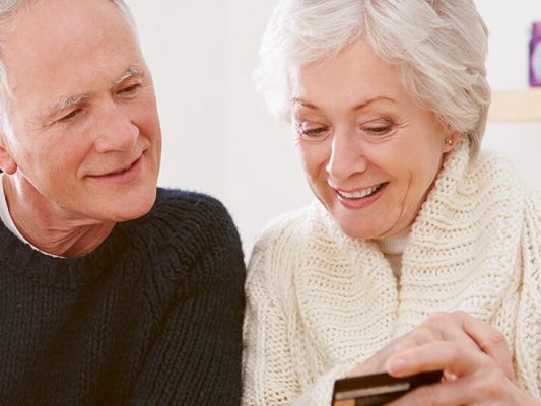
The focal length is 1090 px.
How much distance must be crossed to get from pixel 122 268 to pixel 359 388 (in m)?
0.52

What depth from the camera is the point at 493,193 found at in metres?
1.43

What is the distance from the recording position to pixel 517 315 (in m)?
1.35

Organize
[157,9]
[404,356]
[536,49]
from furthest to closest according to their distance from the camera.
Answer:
[157,9]
[536,49]
[404,356]

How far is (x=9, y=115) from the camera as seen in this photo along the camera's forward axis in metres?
1.37

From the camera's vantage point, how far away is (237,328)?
4.86 ft

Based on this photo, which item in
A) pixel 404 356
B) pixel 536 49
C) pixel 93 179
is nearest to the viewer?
pixel 404 356

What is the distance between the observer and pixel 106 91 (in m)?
1.34

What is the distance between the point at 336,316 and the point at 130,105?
391 mm

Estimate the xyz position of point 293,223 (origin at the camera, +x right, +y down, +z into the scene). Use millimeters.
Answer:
(34, 30, 1591)

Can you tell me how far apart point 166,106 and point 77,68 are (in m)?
2.82

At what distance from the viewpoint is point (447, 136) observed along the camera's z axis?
1455 millimetres

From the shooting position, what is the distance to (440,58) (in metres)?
1.37

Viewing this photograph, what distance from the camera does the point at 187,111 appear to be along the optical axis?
4188 millimetres

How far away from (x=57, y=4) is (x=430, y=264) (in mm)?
579

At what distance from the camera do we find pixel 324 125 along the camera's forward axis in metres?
1.42

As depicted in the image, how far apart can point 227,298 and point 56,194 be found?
27cm

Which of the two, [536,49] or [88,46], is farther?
[536,49]

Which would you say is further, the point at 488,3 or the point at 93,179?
the point at 488,3

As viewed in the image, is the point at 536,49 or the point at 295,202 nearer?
the point at 536,49

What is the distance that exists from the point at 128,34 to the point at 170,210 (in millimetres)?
271

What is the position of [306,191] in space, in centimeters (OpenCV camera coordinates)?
(13, -4, 404)

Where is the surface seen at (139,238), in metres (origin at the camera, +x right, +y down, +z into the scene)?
(-0.18, 0.05, 1.50)
